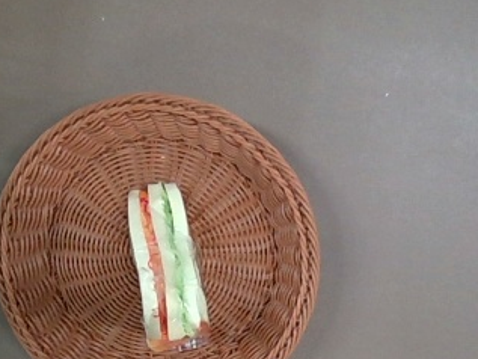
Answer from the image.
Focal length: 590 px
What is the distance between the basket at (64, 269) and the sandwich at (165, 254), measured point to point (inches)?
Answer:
5.4 inches
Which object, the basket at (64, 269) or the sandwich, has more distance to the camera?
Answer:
the basket
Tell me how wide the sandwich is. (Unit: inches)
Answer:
1.9 inches
